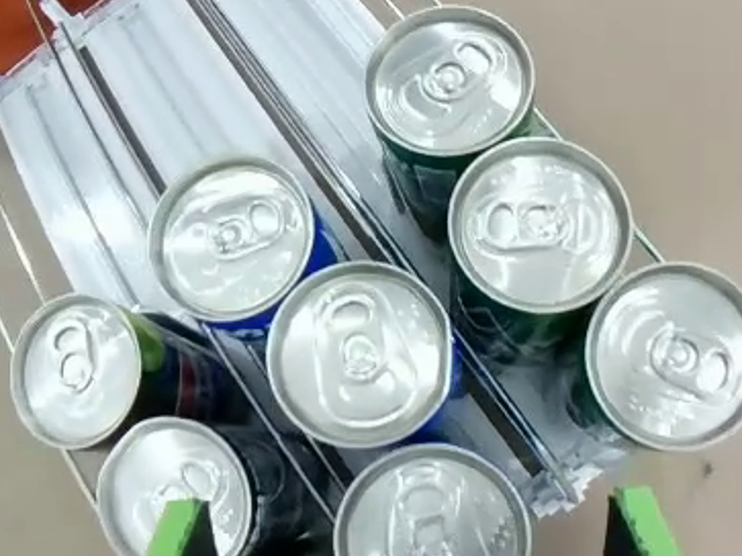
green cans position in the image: x=532, y=219
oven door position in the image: Not in the image
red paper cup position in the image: Not visible
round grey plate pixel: Not in frame
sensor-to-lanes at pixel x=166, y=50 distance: 38.5 cm
